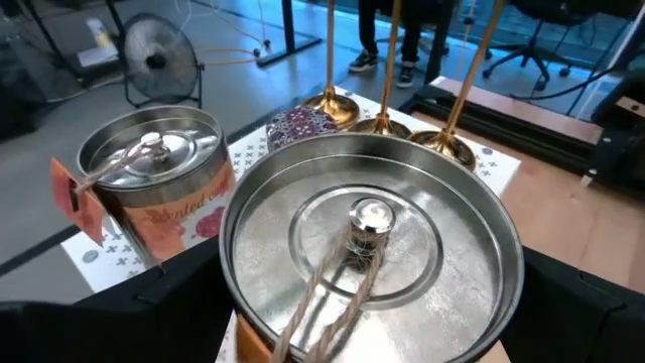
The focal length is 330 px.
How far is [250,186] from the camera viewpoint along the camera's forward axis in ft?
0.33

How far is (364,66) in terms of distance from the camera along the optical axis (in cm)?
263.0

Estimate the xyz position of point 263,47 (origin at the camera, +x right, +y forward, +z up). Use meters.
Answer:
(-0.564, 2.954, 1.244)

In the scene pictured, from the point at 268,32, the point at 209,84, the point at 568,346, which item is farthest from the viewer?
the point at 268,32

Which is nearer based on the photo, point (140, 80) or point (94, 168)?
point (94, 168)

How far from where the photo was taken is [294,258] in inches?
3.53

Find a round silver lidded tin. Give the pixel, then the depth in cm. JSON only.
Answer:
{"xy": [373, 232], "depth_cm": 8.6}

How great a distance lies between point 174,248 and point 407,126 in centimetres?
25.6

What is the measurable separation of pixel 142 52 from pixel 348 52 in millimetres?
1613

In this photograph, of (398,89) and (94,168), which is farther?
(398,89)

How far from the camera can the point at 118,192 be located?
0.515 ft

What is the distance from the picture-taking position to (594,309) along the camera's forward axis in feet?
0.20

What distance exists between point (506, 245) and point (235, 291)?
71 millimetres

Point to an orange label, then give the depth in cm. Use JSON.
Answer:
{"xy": [159, 228], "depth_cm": 17.4}

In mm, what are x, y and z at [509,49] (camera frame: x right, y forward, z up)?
(1553, 2729, 1139)

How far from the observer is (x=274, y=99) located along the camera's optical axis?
7.683 ft

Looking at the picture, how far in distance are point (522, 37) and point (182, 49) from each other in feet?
8.97

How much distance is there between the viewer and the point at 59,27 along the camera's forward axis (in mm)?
2510

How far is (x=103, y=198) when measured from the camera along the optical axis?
0.16 m
